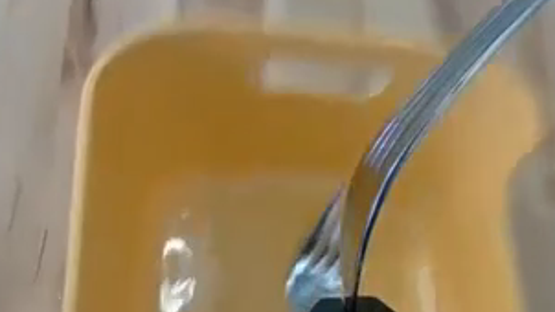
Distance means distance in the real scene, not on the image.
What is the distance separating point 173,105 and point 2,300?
94 millimetres

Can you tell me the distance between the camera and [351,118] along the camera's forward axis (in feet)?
0.71

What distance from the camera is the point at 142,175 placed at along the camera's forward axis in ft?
0.71

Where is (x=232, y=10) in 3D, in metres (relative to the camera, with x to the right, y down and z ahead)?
(-0.021, -0.069, 0.297)

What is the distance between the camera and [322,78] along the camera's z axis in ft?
0.69

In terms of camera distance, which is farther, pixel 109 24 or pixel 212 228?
pixel 109 24

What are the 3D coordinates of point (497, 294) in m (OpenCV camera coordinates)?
(0.076, 0.048, 0.199)

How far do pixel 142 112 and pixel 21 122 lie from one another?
7.6 cm

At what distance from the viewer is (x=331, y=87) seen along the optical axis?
21.1 centimetres

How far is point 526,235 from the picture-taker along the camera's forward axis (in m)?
0.27

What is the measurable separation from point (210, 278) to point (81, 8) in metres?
0.14

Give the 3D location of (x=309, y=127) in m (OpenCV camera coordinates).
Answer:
(0.012, -0.010, 0.221)

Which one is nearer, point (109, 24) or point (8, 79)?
point (8, 79)

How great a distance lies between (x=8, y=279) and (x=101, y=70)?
9.5 centimetres

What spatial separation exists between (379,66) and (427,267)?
0.298ft

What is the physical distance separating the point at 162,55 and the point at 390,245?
12.2 cm

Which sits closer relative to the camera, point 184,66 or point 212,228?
point 184,66

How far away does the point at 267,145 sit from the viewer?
230 millimetres

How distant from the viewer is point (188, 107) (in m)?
0.21

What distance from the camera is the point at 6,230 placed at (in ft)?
0.74

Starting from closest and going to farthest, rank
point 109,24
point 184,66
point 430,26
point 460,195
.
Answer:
point 184,66 < point 460,195 < point 109,24 < point 430,26

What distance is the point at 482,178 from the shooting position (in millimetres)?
211

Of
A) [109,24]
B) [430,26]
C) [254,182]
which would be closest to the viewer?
[254,182]
